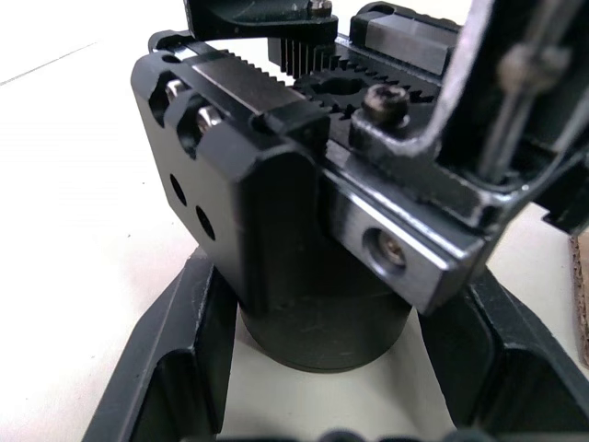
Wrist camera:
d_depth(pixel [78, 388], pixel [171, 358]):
28 mm.
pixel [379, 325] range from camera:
81 mm.
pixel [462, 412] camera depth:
69 mm.
